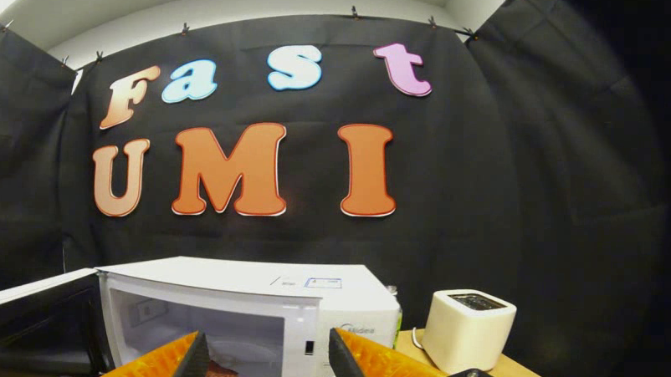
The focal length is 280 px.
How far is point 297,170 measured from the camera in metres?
0.764

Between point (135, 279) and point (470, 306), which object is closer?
point (135, 279)

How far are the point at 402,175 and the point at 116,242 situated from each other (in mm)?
982

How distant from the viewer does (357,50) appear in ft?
2.891

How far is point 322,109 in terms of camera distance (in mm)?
812

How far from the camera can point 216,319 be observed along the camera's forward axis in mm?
496

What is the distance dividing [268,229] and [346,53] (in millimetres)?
762

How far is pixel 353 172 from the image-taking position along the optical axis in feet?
2.540

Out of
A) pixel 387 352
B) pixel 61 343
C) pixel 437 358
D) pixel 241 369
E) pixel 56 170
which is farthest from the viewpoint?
pixel 56 170

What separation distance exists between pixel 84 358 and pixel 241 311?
0.288 m

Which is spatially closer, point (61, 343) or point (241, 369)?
point (61, 343)

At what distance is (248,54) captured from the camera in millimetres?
847

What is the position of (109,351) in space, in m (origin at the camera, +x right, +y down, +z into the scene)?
(-0.336, 0.292, 0.222)

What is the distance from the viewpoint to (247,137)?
0.772 m

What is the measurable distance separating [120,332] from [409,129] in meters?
0.931

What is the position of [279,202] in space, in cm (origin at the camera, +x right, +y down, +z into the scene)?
(-15.9, 4.5, 73.9)

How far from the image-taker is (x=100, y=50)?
2.934 ft

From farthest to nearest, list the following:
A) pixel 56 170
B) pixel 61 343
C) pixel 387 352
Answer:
pixel 56 170 > pixel 61 343 > pixel 387 352

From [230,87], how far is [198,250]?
629 millimetres

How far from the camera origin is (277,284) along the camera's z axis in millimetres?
324

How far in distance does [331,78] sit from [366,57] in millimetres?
188

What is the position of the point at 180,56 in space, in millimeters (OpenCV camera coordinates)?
(-581, -652, 834)

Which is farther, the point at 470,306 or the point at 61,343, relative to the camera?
the point at 470,306
